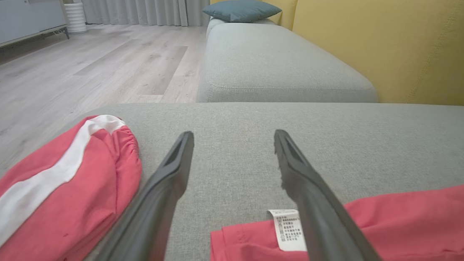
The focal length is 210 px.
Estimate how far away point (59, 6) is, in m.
2.225
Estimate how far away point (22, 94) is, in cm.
118.9
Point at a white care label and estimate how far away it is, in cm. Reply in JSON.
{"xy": [289, 233], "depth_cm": 17.0}
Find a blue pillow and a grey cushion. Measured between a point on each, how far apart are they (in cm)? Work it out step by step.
Blue pillow: at (244, 10), depth ≈ 153.1 cm
Grey cushion: at (265, 66), depth ≈ 65.1 cm
Difference in the image plane ≈ 65.6 cm
Depth difference = 153.1 - 65.1 = 88.0 cm
Straight-line distance = √(difference in the image plane² + depth difference²) = √(65.6² + 88.0²) = 109.8 cm
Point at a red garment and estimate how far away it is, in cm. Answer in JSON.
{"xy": [438, 224], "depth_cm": 17.4}
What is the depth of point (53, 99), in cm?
114.7
